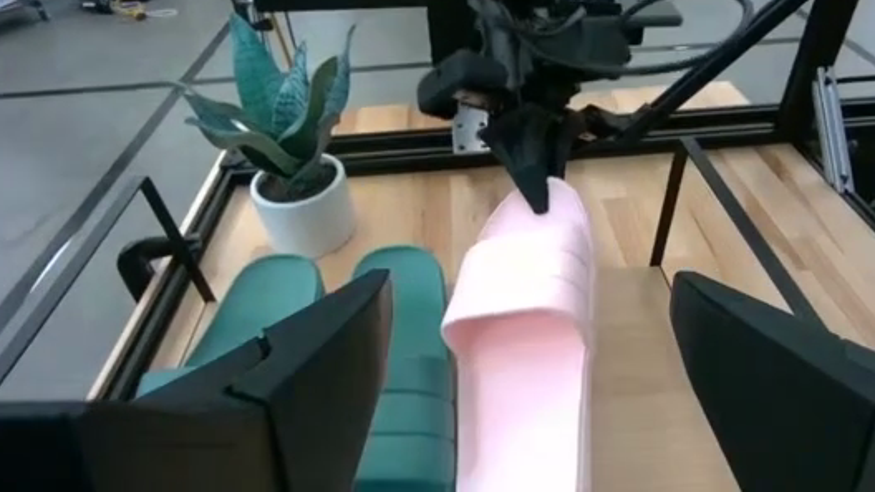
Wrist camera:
**Question:** How much approach distance remains between the fingertips and the held pink slide located at column 522, row 302? (Unit: cm)
**Answer:** 20.2 centimeters.

